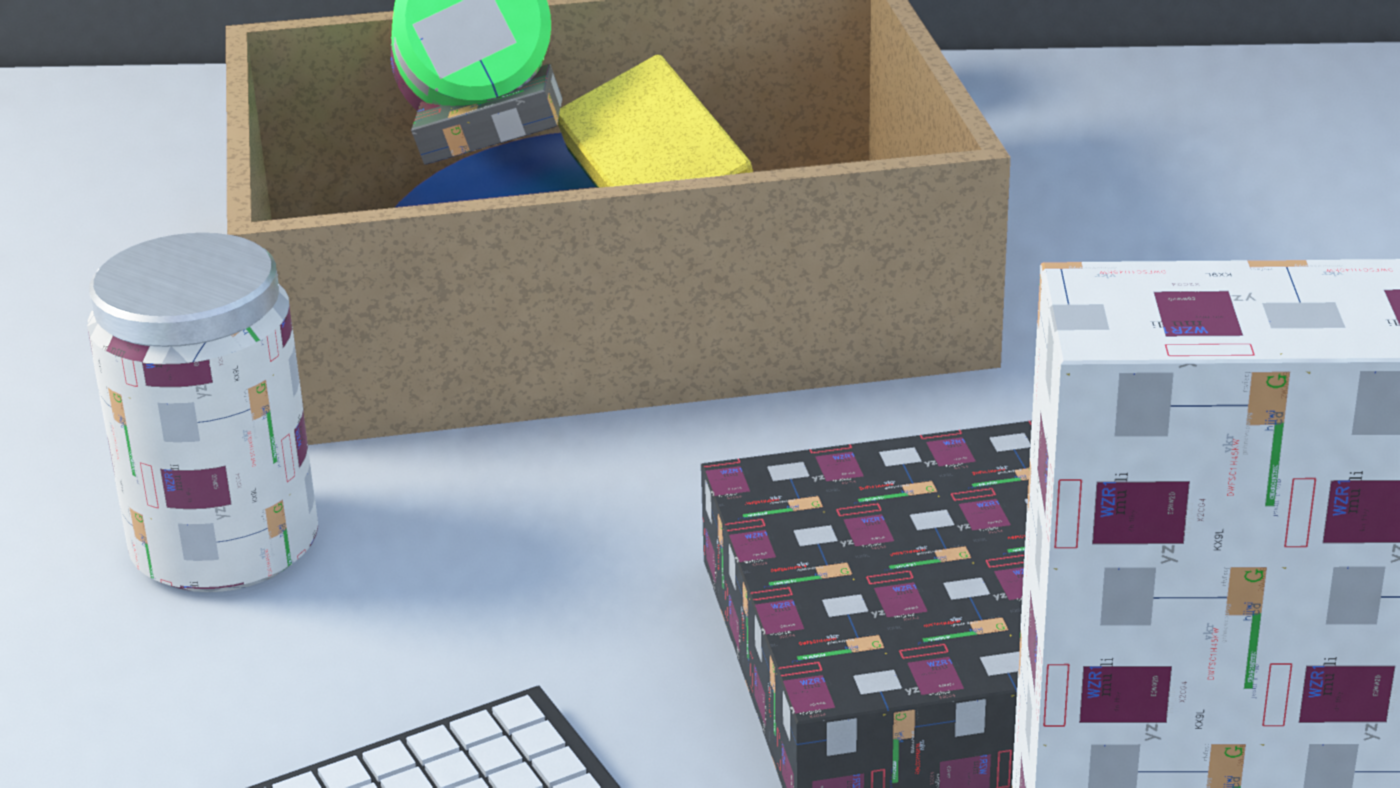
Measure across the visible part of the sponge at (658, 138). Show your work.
Actual size: about 7.1 cm
Edge pixels: (588, 177), (707, 111)
Size in pixels = sqrt((707 - 588)^2 + (177 - 111)^2) = 136 px
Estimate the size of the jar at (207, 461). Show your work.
Actual size: about 16.1 cm
Edge pixels: (177, 234), (225, 590)
Size in pixels = sqrt((225 - 177)^2 + (590 - 234)^2) = 359 px
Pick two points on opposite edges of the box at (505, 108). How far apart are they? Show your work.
Actual size: about 8.0 cm
Edge pixels: (414, 136), (559, 93)
Size in pixels = sqrt((559 - 414)^2 + (136 - 93)^2) = 151 px
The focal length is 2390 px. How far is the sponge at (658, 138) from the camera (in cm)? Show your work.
Depth = focal length * actual size / size in pixels = 2390 * 7.1 / 136 = 124.8 cm
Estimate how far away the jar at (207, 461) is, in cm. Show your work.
Depth = focal length * actual size / size in pixels = 2390 * 16.1 / 359 = 107.2 cm
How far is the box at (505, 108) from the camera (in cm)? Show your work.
Depth = focal length * actual size / size in pixels = 2390 * 8.0 / 151 = 126.6 cm
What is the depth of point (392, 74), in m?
1.361
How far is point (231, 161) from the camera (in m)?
1.191
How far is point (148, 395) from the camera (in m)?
1.024
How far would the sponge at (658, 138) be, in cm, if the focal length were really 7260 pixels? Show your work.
Depth = focal length * actual size / size in pixels = 7260 * 7.1 / 136 = 379.0 cm
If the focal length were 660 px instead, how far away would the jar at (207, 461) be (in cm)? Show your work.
Depth = focal length * actual size / size in pixels = 660 * 16.1 / 359 = 29.6 cm
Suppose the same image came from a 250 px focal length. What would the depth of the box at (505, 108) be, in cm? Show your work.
Depth = focal length * actual size / size in pixels = 250 * 8.0 / 151 = 13.2 cm
